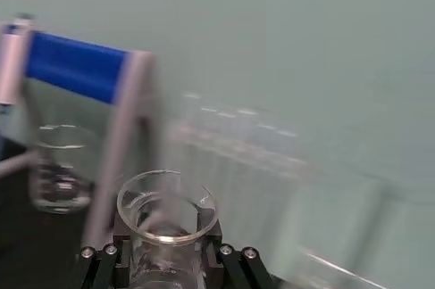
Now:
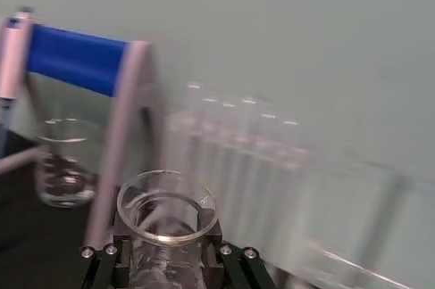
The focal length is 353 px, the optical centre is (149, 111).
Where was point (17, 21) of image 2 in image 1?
[16, 28]
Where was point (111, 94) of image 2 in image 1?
[110, 101]
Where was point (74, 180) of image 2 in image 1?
[70, 186]
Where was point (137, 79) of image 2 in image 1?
[137, 88]
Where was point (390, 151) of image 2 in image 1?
[380, 162]
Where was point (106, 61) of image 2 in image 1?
[106, 70]
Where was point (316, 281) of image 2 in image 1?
[307, 286]
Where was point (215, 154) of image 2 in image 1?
[211, 163]
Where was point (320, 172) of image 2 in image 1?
[313, 181]
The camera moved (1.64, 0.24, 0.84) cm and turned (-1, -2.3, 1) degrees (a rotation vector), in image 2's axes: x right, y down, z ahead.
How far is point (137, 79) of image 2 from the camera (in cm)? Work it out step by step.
Same point in image 1: (137, 88)
Lens distortion: small
Without the rotation = (137, 88) rotated by (1, 2.3, -1) degrees = (151, 82)
Parallax in x = 151 − 137 = 14 px
Pixels from centre = 151 − 149 = 2 px
Depth = (focal length × move right − pixels from centre × move ahead) / parallax = (353 × 1.64 − 2 × 0.84) / 14 = (578.92 − 1.68) / 14 = 577.24 / 14 = 41.2 cm
